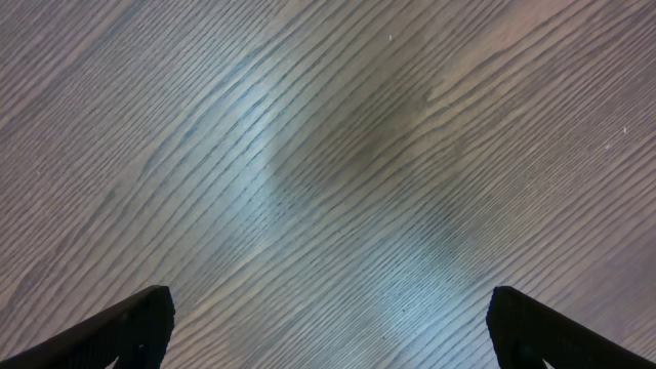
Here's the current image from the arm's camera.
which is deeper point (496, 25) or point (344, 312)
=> point (344, 312)
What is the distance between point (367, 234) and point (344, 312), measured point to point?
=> 7.8 centimetres
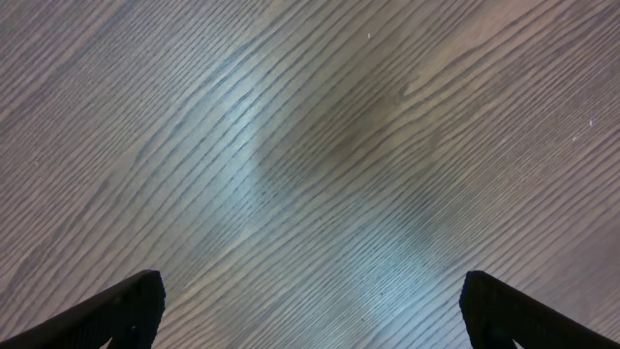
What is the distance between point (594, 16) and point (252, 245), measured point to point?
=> 36.0 centimetres
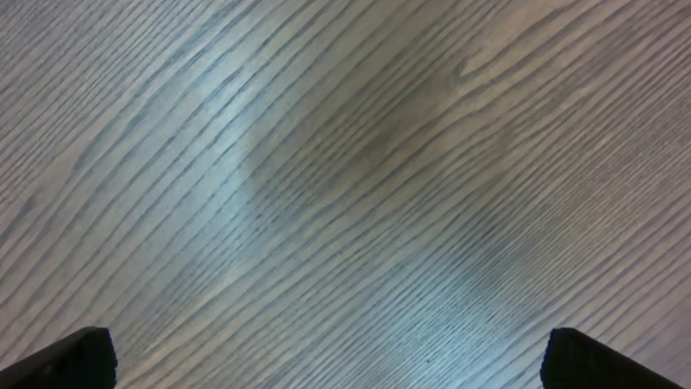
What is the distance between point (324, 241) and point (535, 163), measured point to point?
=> 14.3 centimetres
